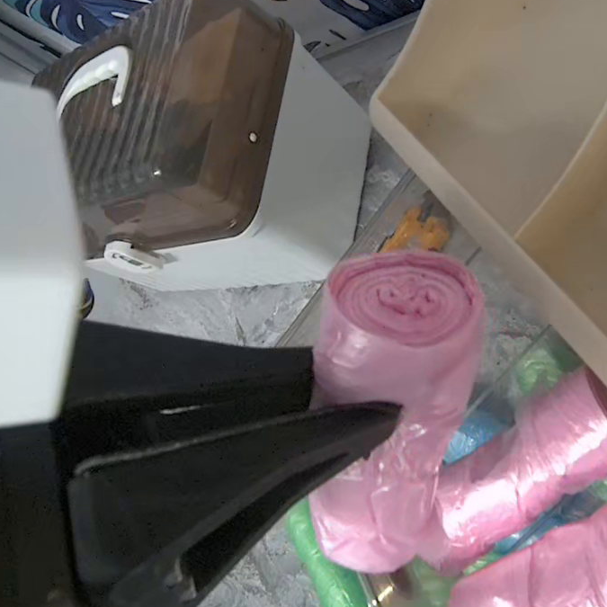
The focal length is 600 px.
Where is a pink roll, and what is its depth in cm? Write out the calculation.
Location: (401, 308)
Opposite edges: (358, 570), (415, 252)
Size in pixels = √((415 − 358)² + (570 − 252)²) = 323 px
Actual size ≈ 10.4 cm
Distance = focal length × actual size / size in pixels = 600 × 10.4 / 323 = 19.3 cm
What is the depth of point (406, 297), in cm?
17.8
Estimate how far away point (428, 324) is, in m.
0.174
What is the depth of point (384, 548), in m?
0.204
